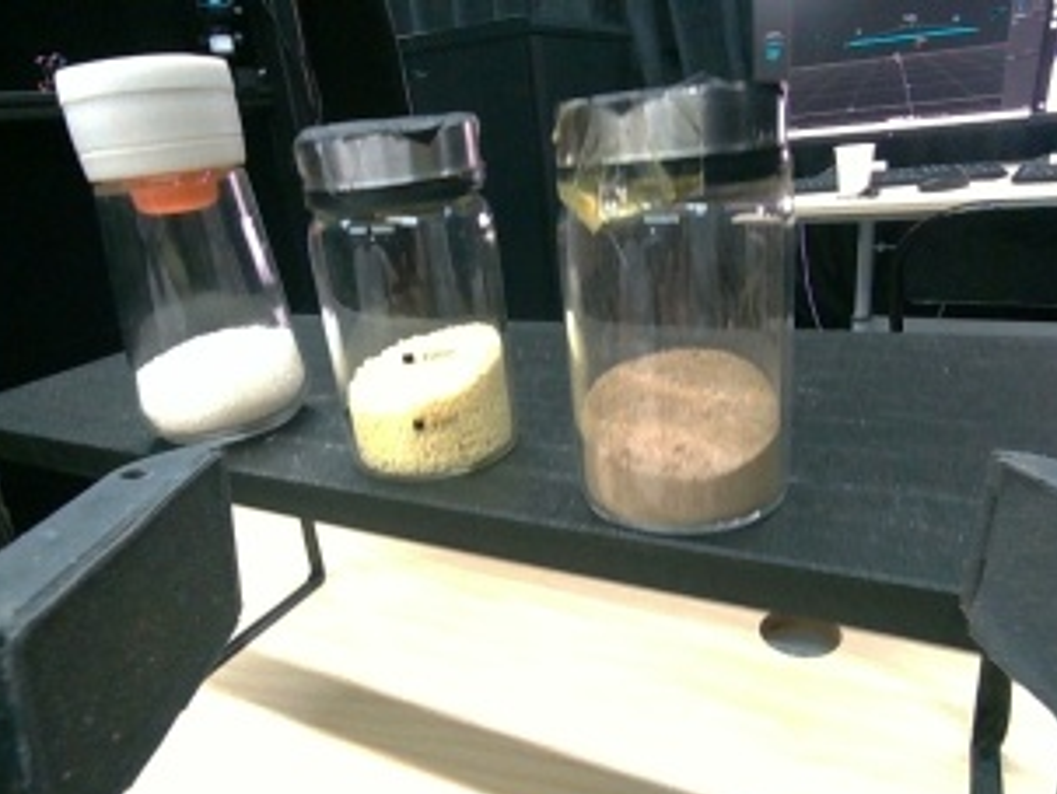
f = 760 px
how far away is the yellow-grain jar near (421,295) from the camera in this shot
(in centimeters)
That's 21.9 cm.

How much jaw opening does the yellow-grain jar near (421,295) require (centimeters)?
That'd be about 5.4 cm.

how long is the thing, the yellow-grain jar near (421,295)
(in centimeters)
It measures roughly 10.5 cm.

